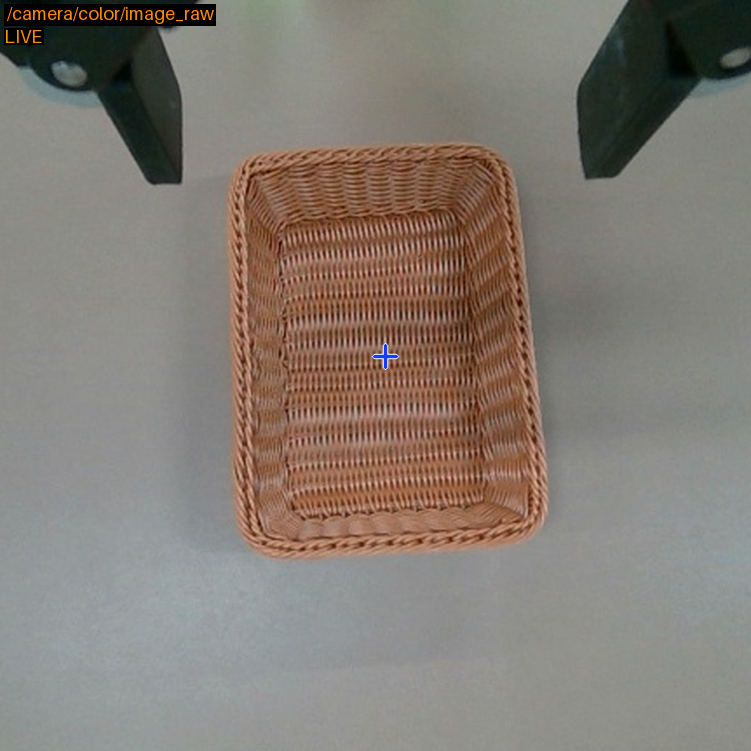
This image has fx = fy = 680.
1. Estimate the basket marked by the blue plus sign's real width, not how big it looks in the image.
241 millimeters.
